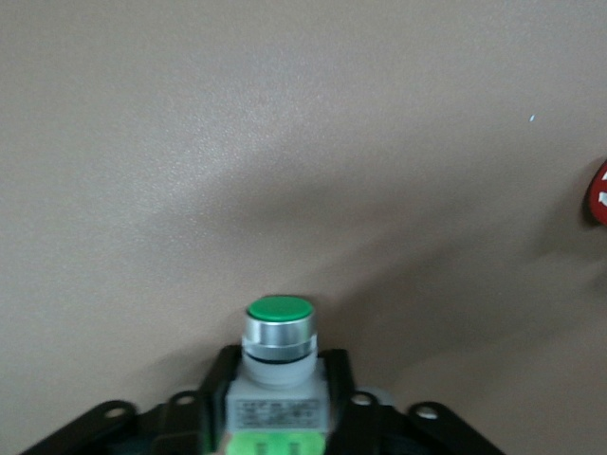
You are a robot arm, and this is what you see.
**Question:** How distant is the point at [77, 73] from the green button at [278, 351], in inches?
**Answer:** 5.2 inches

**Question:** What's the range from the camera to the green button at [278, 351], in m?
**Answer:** 0.134 meters

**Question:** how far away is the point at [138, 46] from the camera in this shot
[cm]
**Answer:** 14.2 centimeters

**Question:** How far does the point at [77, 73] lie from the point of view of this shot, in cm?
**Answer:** 14.2 centimeters

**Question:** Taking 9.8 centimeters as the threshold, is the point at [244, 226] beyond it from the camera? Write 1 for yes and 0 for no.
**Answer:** 1

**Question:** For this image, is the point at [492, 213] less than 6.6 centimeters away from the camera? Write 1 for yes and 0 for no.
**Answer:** 0

